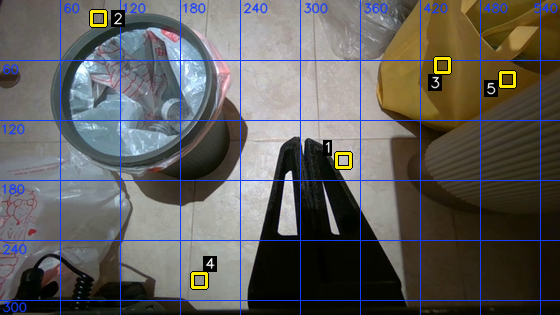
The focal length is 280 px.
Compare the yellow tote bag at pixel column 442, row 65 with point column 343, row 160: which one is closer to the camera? the yellow tote bag at pixel column 442, row 65
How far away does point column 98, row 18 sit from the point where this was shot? 32.4 inches
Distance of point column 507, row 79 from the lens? 16.4 inches
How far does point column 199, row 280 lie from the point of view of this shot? 24.7 inches
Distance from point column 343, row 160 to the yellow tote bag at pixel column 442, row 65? 11.3 inches
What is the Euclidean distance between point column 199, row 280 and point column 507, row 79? 27.0 inches
